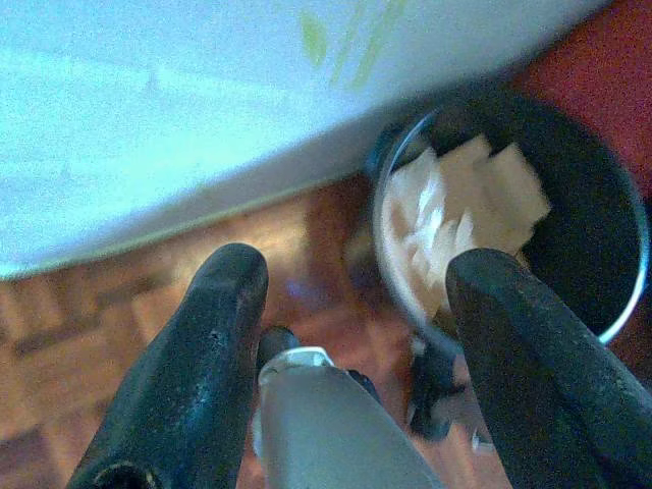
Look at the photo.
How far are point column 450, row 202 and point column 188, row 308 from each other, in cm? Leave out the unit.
46.3
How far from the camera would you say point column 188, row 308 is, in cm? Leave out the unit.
7.2
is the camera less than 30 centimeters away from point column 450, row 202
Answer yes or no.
No.
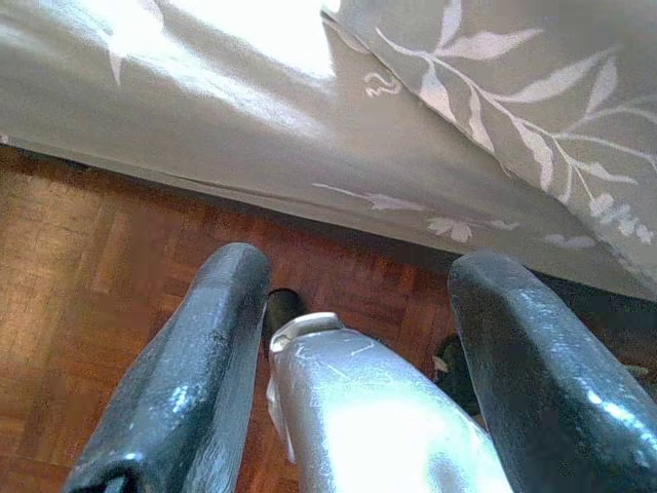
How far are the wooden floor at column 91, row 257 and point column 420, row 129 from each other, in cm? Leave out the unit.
59.4
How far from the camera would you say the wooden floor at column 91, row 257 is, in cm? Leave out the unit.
63.8
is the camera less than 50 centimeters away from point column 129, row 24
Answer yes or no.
Yes.
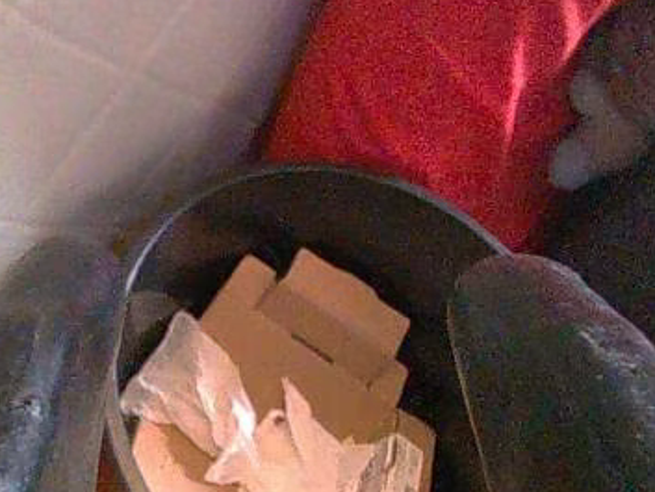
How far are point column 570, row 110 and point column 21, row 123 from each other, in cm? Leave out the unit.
48.7
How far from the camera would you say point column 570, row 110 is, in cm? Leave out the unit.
67.0
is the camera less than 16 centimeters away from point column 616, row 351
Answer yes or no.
Yes.
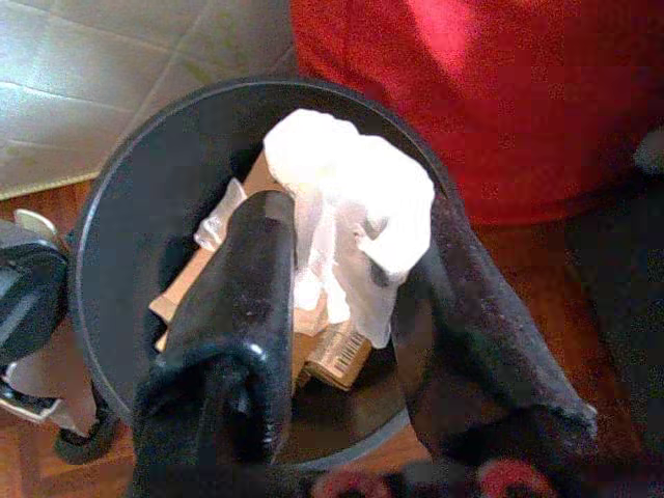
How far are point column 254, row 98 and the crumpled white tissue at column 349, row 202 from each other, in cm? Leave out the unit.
28.7
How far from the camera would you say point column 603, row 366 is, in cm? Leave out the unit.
57.9
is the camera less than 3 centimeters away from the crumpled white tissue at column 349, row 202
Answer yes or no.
No.
